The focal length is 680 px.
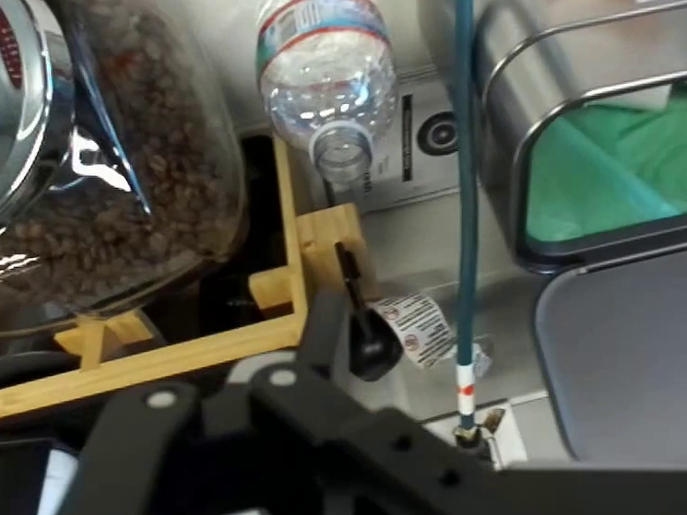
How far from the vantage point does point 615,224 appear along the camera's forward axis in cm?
35.9

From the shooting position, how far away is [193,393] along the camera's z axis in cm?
11.3

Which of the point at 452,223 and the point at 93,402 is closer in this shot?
the point at 93,402

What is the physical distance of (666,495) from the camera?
3.45 inches

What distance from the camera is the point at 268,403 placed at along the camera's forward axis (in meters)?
0.111

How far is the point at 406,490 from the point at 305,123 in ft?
0.898

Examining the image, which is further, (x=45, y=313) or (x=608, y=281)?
(x=608, y=281)

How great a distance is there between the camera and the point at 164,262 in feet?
1.309

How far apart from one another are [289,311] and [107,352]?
4.25 inches

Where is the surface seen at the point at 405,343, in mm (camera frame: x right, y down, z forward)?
(42, 57, 450)

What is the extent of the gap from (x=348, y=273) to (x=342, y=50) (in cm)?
15.6

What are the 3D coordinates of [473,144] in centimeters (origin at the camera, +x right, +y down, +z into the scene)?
(6.6, -5.8, 33.9)

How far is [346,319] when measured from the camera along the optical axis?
150 millimetres

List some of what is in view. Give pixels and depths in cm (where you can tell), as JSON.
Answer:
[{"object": "cable", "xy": [467, 186]}, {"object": "bin", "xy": [633, 47], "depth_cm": 27.4}, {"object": "bottle", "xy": [325, 39], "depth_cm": 33.0}, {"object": "jar", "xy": [145, 140], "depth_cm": 36.4}]

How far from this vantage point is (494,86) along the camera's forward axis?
0.998 feet

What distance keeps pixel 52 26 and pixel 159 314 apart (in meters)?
0.204

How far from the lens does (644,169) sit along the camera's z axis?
364mm

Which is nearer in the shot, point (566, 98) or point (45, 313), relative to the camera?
point (566, 98)
